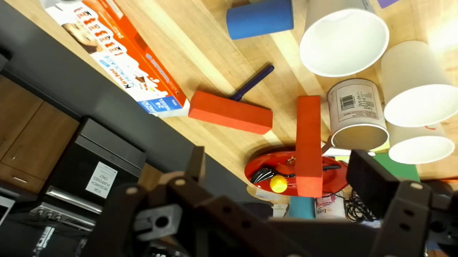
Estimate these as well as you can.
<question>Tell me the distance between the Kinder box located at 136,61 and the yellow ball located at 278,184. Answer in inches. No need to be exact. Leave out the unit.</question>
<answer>18</answer>
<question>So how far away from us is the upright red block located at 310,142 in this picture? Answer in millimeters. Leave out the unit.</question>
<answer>391</answer>
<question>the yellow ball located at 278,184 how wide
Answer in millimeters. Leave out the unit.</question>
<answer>46</answer>
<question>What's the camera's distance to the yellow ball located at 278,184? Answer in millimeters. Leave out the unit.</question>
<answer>683</answer>
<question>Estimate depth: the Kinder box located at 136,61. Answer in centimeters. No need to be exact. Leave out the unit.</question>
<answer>40</answer>
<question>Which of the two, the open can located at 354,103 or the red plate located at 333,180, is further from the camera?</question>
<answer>red plate</answer>
